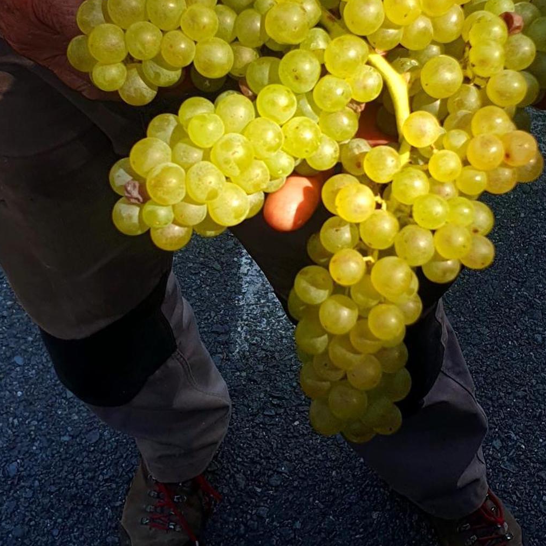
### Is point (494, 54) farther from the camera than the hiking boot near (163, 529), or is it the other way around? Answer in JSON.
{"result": "hiking boot near (163, 529)"}

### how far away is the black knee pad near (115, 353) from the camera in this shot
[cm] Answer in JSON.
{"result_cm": 159}

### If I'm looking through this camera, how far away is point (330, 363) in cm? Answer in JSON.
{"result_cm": 122}

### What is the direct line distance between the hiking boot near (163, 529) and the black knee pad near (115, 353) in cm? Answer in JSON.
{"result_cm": 32}

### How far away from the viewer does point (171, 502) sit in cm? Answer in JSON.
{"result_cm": 179}

